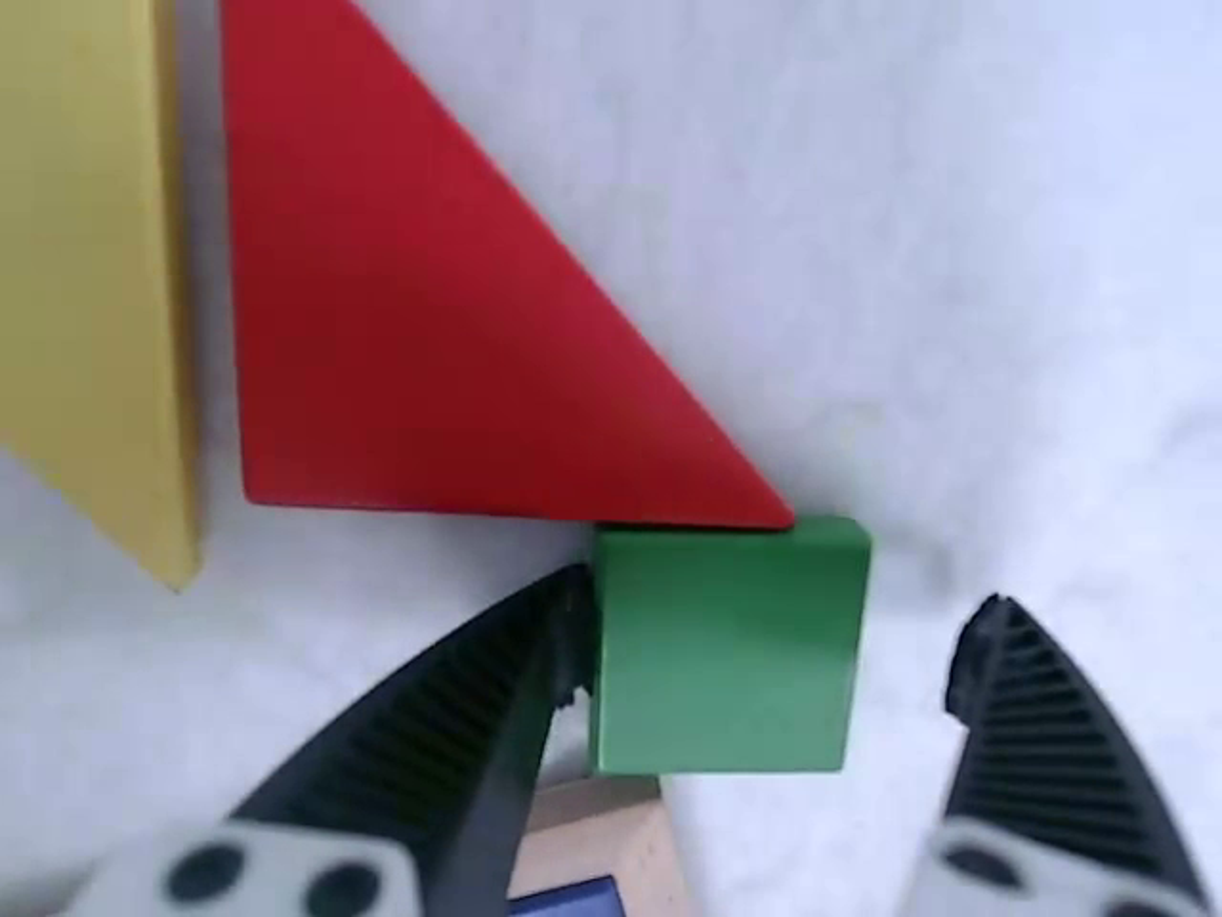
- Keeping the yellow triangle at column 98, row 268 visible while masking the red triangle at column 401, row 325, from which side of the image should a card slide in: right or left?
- Right.
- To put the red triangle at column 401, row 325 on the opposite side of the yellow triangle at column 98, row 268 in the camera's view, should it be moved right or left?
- Left.
